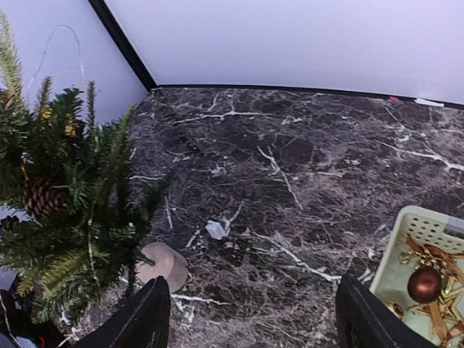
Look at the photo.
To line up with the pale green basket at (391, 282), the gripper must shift right.
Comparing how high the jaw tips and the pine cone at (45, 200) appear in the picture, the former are lower.
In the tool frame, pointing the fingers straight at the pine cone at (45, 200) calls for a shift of 6.7 inches to the left and 1.1 inches down.
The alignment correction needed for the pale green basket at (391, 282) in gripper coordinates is 7.5 inches to the right and 8.3 inches down.
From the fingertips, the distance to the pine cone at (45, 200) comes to 7.6 inches.
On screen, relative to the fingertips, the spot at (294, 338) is lower.
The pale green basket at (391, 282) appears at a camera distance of 12.7 inches.
